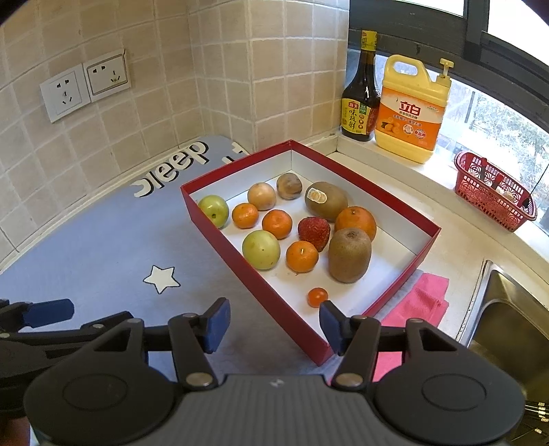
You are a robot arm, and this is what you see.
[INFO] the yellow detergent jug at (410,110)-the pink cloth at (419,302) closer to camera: the pink cloth
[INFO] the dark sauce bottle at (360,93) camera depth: 46.5 centimeters
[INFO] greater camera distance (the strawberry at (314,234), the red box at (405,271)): the strawberry
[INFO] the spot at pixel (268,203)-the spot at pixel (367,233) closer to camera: the spot at pixel (367,233)
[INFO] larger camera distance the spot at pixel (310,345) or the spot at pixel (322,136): the spot at pixel (322,136)
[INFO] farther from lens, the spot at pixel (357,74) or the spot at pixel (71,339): the spot at pixel (357,74)
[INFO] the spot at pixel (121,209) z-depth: 42.4 centimeters
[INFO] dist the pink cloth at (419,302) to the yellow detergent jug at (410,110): 37.7 centimeters
